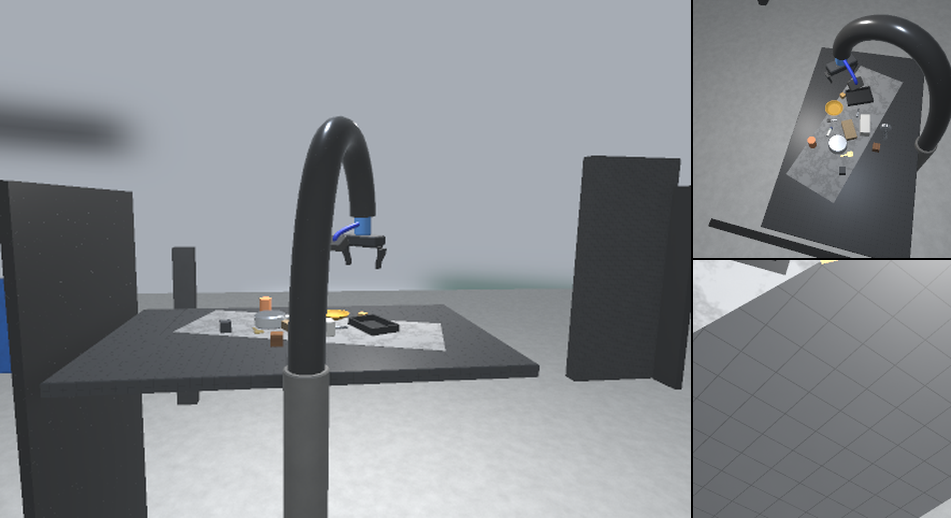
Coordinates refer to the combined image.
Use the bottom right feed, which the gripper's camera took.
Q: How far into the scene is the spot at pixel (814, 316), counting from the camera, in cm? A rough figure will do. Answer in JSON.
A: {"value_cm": 27}
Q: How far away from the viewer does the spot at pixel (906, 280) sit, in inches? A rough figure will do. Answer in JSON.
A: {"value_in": 10}
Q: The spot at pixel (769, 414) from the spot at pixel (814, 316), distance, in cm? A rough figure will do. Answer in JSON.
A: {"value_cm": 8}
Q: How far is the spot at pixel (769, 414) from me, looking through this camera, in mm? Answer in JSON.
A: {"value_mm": 323}
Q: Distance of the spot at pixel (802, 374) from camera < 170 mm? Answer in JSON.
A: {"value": false}
